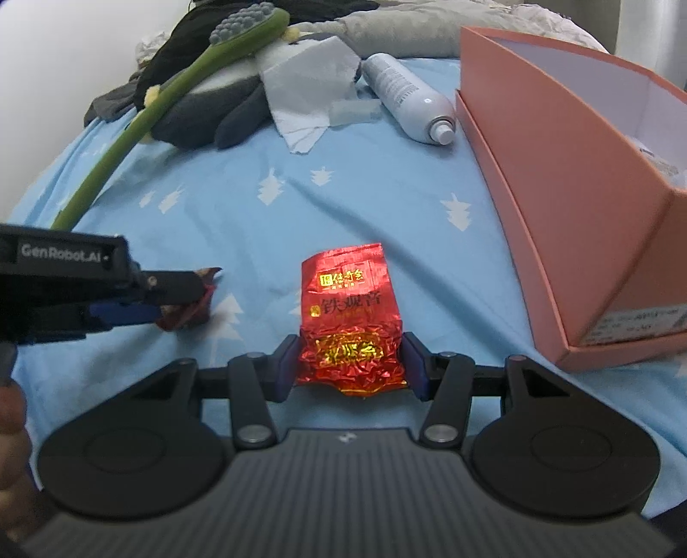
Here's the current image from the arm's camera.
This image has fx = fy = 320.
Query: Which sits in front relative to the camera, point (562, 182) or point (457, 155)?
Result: It looks like point (562, 182) is nearer.
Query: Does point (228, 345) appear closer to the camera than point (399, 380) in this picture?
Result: no
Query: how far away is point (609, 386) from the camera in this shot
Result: I'd estimate 4.9 inches.
